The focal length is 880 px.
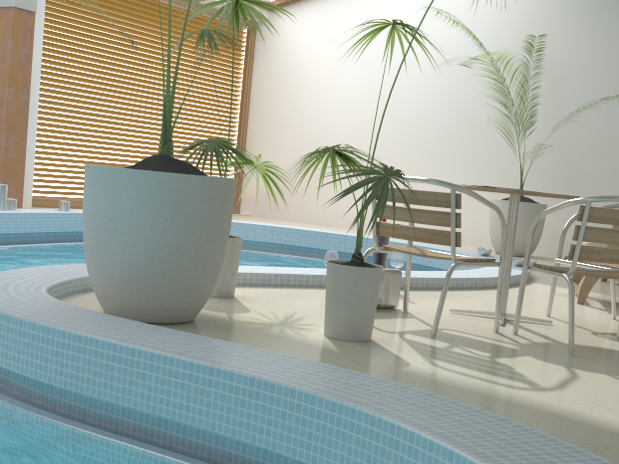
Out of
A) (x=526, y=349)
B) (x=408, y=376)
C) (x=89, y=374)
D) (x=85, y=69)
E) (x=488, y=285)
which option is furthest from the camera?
(x=85, y=69)

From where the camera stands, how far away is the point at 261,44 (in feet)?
45.3

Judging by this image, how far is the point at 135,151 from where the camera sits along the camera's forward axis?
40.4 feet

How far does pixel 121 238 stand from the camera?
3.58m

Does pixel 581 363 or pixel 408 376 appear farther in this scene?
pixel 581 363

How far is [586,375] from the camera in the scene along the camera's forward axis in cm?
355

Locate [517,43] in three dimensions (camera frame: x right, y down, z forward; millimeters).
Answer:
(2689, -2436, 11593)

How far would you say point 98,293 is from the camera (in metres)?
3.74

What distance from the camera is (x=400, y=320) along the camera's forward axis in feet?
14.9

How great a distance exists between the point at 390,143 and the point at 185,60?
3.23m

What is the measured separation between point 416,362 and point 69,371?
1.32 metres

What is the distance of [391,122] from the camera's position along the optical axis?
1258 centimetres

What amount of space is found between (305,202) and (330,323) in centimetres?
959

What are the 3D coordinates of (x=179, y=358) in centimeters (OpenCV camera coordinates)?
(-41, 40, 276)

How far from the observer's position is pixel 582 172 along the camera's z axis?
36.5 feet

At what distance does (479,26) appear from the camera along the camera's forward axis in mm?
11876

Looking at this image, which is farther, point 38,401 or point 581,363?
point 581,363

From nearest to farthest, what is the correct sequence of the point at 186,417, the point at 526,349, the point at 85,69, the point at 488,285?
the point at 186,417 → the point at 526,349 → the point at 488,285 → the point at 85,69

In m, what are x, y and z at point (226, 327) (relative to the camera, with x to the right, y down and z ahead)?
(-0.36, 0.42, 3.83)

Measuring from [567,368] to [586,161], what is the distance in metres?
7.94

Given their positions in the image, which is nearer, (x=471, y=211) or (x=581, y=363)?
(x=581, y=363)

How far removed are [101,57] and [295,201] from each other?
3621mm

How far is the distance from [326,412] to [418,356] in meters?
1.21
